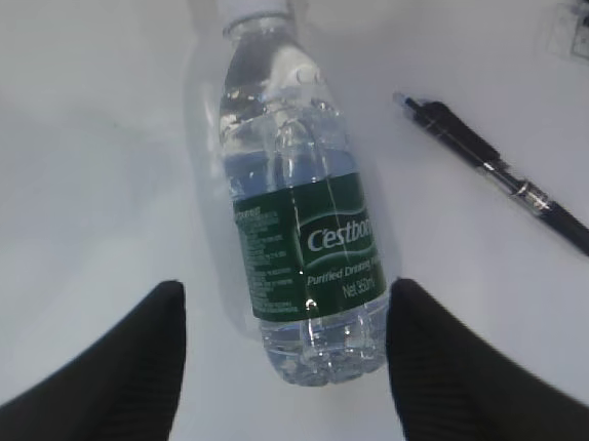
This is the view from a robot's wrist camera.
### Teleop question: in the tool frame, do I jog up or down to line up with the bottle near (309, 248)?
down

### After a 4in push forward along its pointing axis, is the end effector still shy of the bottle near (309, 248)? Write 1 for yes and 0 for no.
0

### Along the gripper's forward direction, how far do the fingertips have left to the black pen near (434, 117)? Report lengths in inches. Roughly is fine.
~6in

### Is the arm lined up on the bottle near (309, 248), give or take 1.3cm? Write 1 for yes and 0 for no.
0

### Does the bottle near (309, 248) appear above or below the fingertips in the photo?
above

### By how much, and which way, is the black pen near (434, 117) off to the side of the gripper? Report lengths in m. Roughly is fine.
0.08m right

